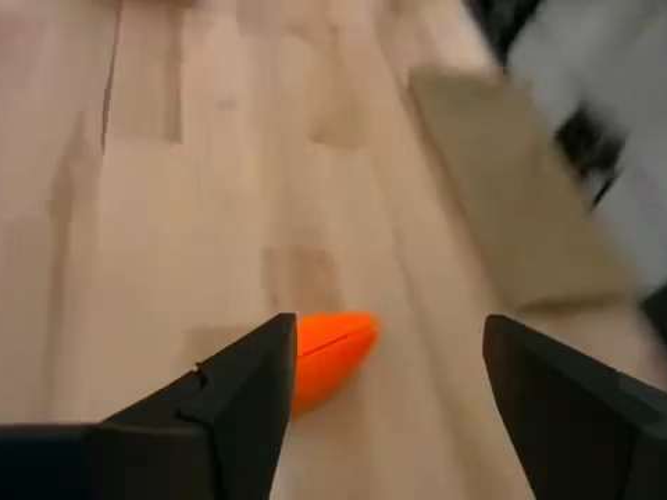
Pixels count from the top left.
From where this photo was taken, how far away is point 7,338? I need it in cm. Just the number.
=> 22.4
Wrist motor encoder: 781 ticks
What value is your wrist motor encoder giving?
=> My wrist motor encoder reads 781 ticks.
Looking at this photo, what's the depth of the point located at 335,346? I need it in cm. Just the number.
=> 24.4
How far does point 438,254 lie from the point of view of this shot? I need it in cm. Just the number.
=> 36.7
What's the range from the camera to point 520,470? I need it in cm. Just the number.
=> 27.2
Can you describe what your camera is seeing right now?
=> A blurry view of a wooden surface shows a bright orange object near my dark gripper fingers, with a flat tan object and some grey and black things off to the right.
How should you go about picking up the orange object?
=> Close the fingers slowly and grip gently
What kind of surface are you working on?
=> A light wooden surface
